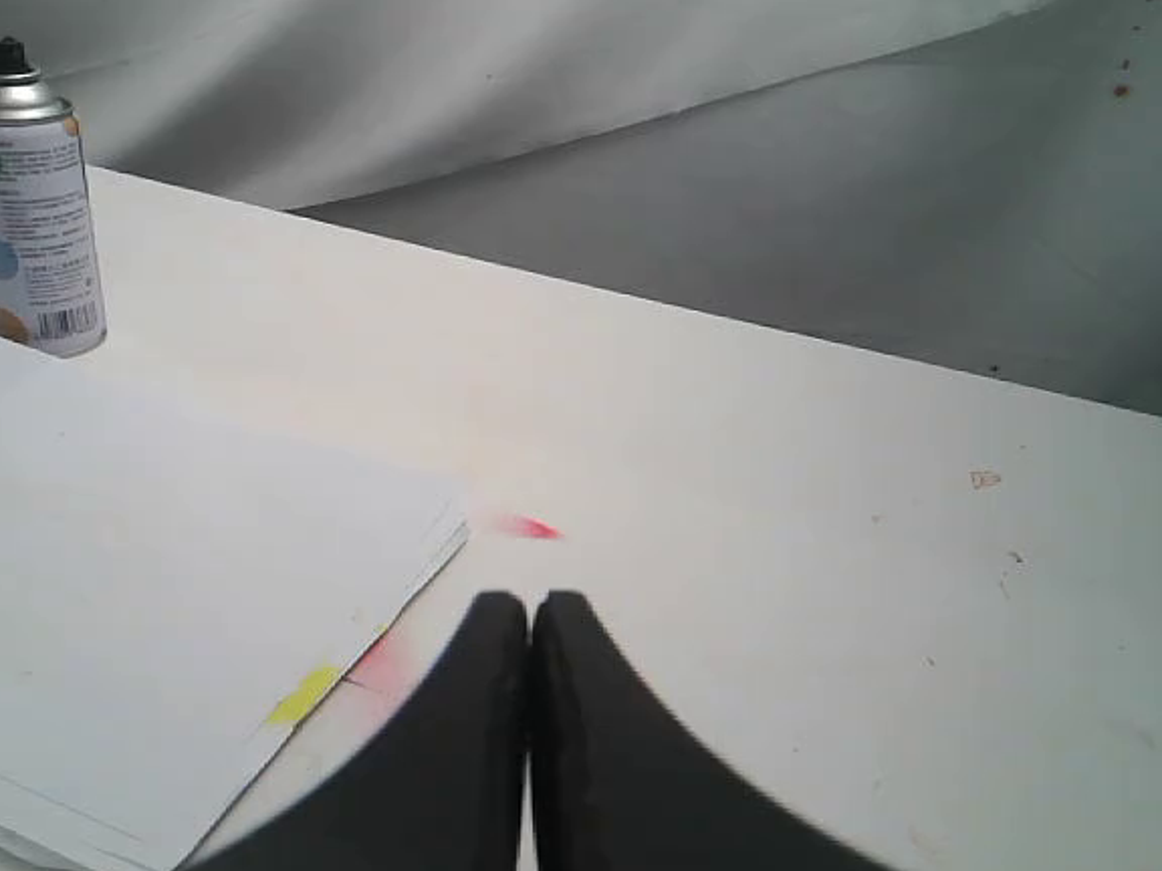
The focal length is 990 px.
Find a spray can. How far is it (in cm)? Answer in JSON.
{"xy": [31, 204], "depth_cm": 55.5}
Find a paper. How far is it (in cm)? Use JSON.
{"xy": [115, 601], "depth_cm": 39.9}
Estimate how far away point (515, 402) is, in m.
0.575
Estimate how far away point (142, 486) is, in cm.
46.9
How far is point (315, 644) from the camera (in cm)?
38.8
